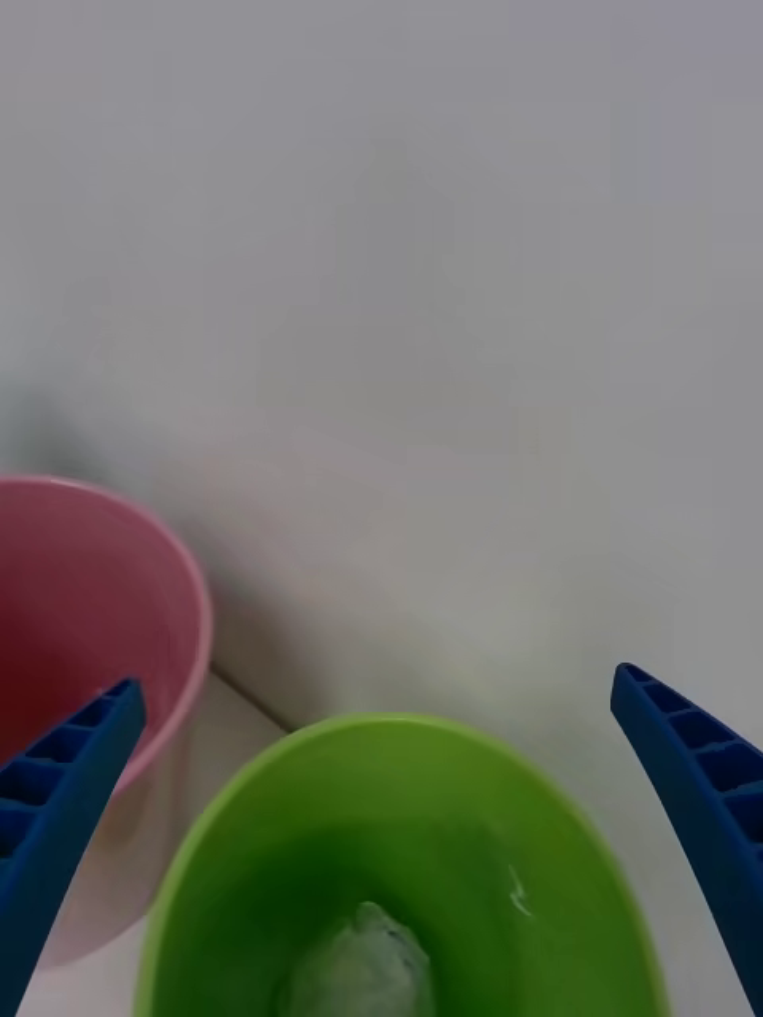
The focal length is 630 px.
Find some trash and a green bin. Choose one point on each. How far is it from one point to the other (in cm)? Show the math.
Trash: pixel (371, 963), depth ≈ 32.2 cm
Green bin: pixel (396, 858), depth ≈ 31.2 cm
Offset across the image ≈ 6.3 cm
Depth offset = 32.2 − 31.2 = 1.0 cm
Straight-line distance = √(offset across the image² + depth offset²) = √(6.3² + 1.0²) = 6.4 cm
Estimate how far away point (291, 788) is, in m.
0.258
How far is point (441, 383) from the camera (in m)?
0.274
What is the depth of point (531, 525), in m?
0.283
